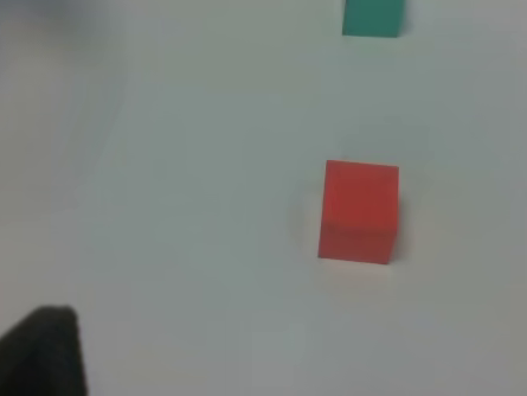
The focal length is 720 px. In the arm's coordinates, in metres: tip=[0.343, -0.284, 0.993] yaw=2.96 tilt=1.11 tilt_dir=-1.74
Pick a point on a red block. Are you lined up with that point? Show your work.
Red block: pixel (360, 210)
Going straight down, the gripper lands: below the image
Error right in the image ≈ 0.040 m
Error up in the image ≈ 0.167 m
Image right, in the arm's axes = (cos(yaw), sin(yaw)) = (cos(2.96), sin(2.96)) = (-0.984, 0.181)
Image up, in the arm's axes = (-sin(yaw), cos(yaw)) = (-0.181, -0.984)
Move = error right × image right + error up × image up = 0.040 × (-0.984, 0.181) + 0.167 × (-0.181, -0.984) = (-0.070, -0.157) m
Goal = tip + move = (0.343, -0.284) + (-0.070, -0.157) = (0.273, -0.441) m
Distance to move = √((-0.070)² + (-0.157)²) = 0.172 m
Lined up (within 0.02 m)? 0.172 ≥ 0.02, so no
